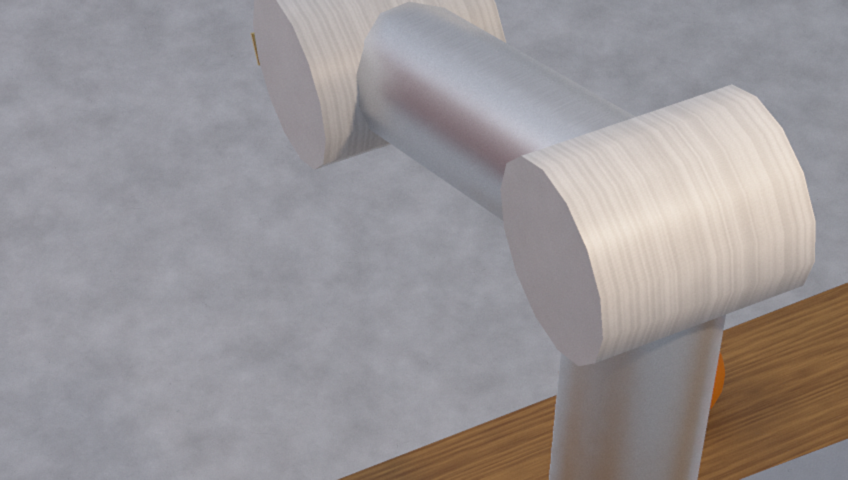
**Compute the depth of point <682, 465> in camera coordinates.
(a) 18.2 ft
(b) 1.9 ft
(c) 8.6 ft
(d) 4.0 ft**
(d) 4.0 ft

**Which has the larger distance to the camera, point <428, 131> or point <271, 434>?
(a) point <271, 434>
(b) point <428, 131>**
(a) point <271, 434>

**Can you see whether point <146, 116> or point <576, 149> is farther from the camera?
(a) point <576, 149>
(b) point <146, 116>**
(b) point <146, 116>

**What's the spatial distance between point <682, 465> and point <698, 171>?
(a) 3.9 ft
(b) 1.2 ft
(c) 2.2 ft
(d) 0.7 ft**
(d) 0.7 ft

**What's the distance to point <698, 171> from the camera position?
(a) 0.8 ft
(b) 3.6 ft
(c) 1.7 ft
(d) 0.4 ft**
(b) 3.6 ft

**From this vantage point, how far off is point <601, 230>?
(a) 3.5 ft
(b) 7.0 ft
(c) 27.4 ft
(d) 13.8 ft**
(a) 3.5 ft

